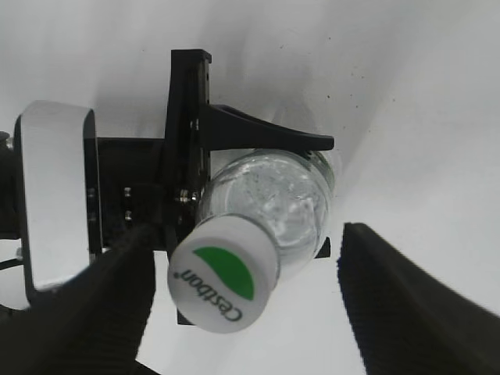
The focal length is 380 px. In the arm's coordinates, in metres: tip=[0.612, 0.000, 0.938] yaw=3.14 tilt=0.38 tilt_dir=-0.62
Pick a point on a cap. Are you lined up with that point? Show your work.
Cap: at (223, 273)
Where the gripper would land: (248, 253)
Offset right in the image ~ -0.001 m
Offset up in the image ~ 0.002 m
Image right, in the arm's axes = (cos(yaw), sin(yaw)) = (cos(3.14), sin(3.14)) = (-1.000, 0.002)
Image up, in the arm's axes = (-sin(yaw), cos(yaw)) = (-0.002, -1.000)
Move = offset right * image right + offset up * image up = -0.001 * (-1.000, 0.002) + 0.002 * (-0.002, -1.000) = (0.001, -0.002) m
New position = tip + move = (0.612, 0.000) + (0.001, -0.002) = (0.613, -0.002) m
Length of the move = sqrt(0.001**2 + (-0.002)**2) = 0.002 m
Lined up (within 0.02 m)? 0.002 < 0.02, so yes
